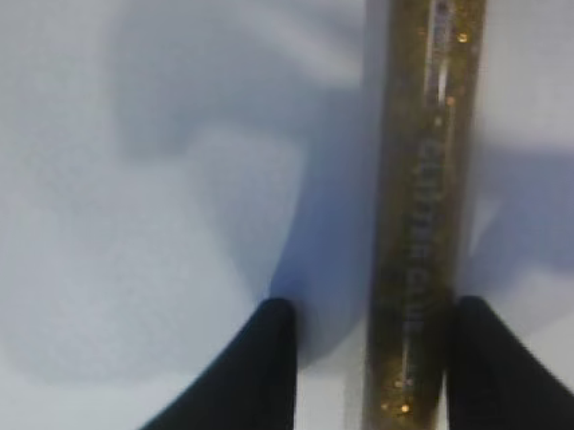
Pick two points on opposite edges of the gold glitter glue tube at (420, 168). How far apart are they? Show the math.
Real size ≈ 1.3 cm
Edges: (380, 166), (466, 172)
Size in the image = sqrt((466 - 380)^2 + (172 - 166)^2) = 86 px
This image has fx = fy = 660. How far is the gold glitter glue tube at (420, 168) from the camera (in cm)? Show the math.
Distance = focal length * real size / size in the image = 660 * 1.3 / 86 = 10.0 cm
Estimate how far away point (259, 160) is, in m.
0.109
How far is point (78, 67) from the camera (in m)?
0.104
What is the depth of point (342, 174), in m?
0.111
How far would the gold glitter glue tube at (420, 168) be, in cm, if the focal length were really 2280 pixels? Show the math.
Distance = focal length * real size / size in the image = 2280 * 1.3 / 86 = 34.5 cm
